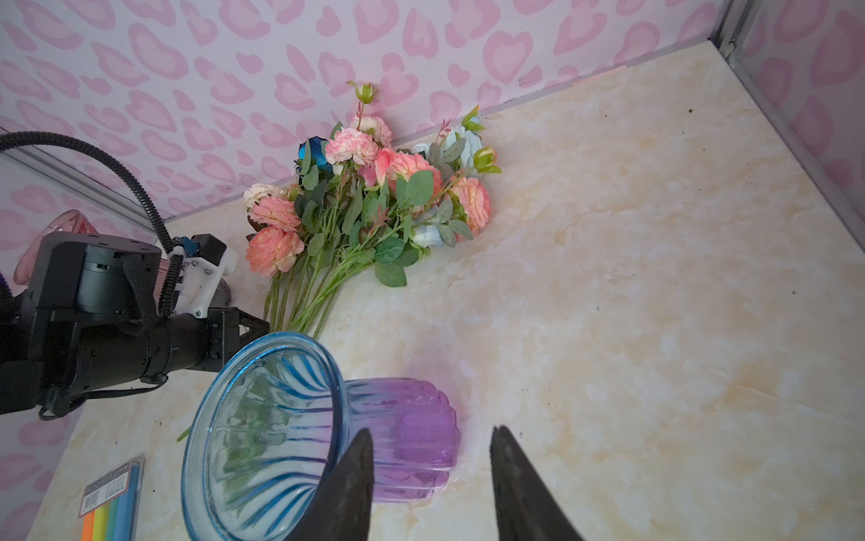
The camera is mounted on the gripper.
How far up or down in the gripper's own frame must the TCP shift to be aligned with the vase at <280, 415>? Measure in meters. 0.075 m down
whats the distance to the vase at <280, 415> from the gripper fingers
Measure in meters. 0.140 m
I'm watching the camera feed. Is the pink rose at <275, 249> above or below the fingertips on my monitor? above
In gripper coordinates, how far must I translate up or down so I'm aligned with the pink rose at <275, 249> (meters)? 0.079 m down
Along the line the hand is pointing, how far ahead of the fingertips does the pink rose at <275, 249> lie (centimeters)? 33.9 cm
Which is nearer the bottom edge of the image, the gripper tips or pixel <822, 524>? pixel <822, 524>
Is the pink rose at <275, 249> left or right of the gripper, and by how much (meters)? 0.216 m to the left
